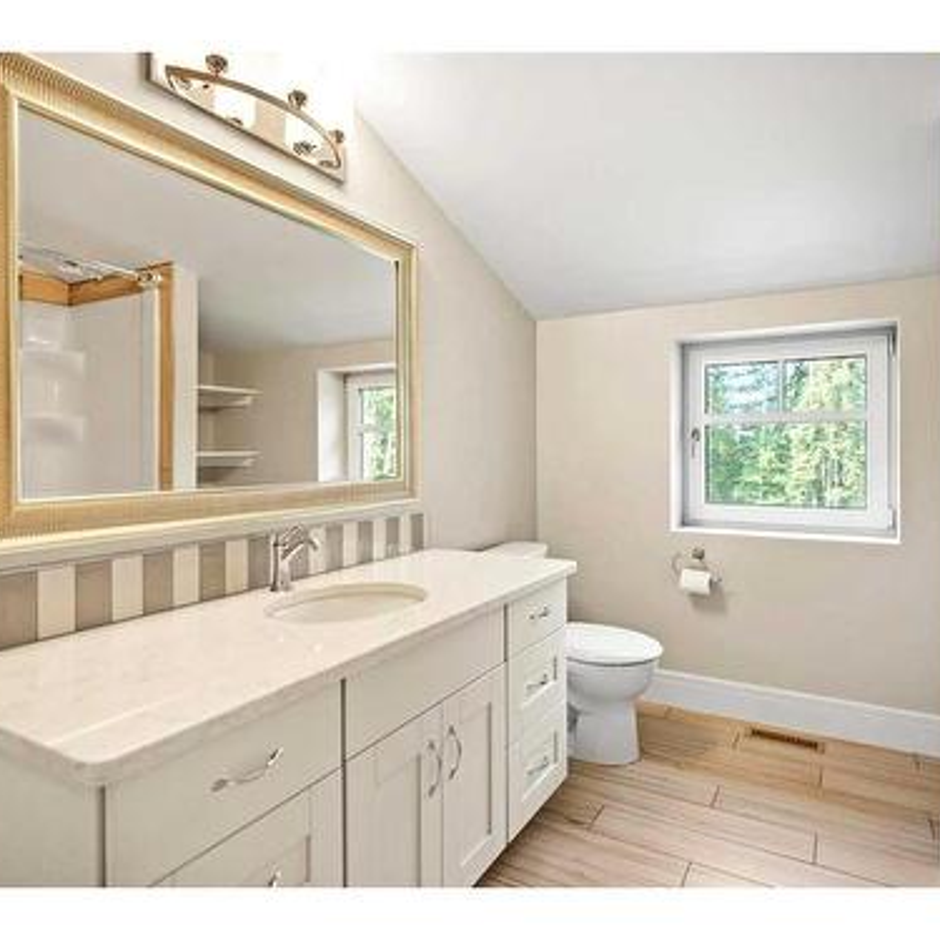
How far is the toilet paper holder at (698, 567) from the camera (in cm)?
251.7
